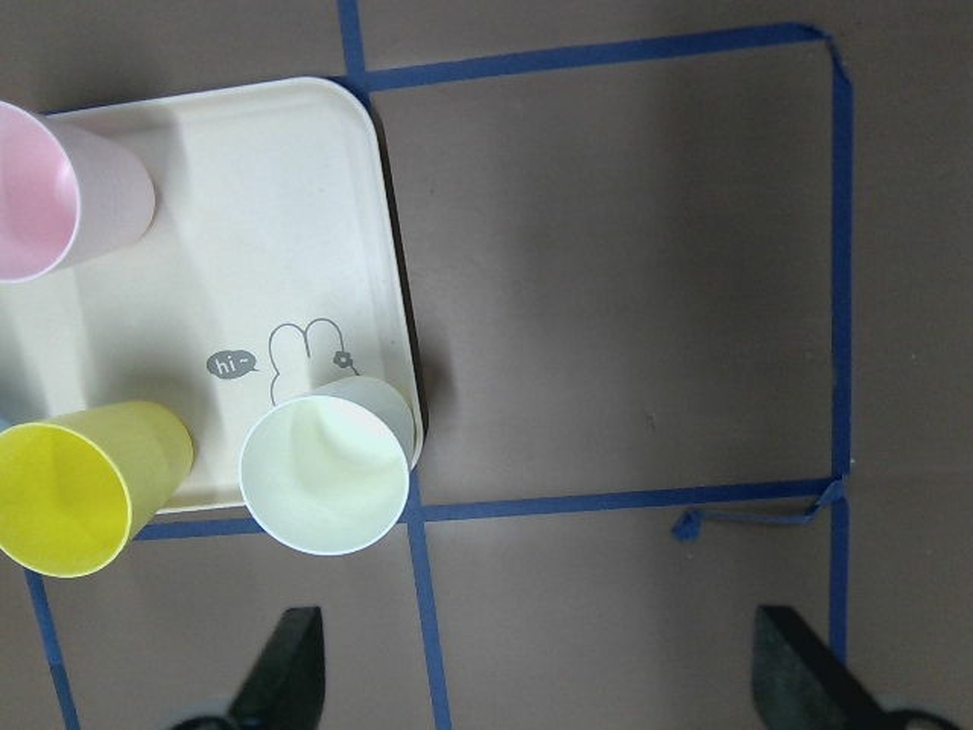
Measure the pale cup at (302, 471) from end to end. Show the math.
True size: about 7.9 cm
Endpoints: (241, 480), (412, 456)
Size in pixels = sqrt((412 - 241)^2 + (480 - 456)^2) = 173 px
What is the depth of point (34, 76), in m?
0.355
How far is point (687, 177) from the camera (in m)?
0.357
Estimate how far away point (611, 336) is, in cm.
37.7
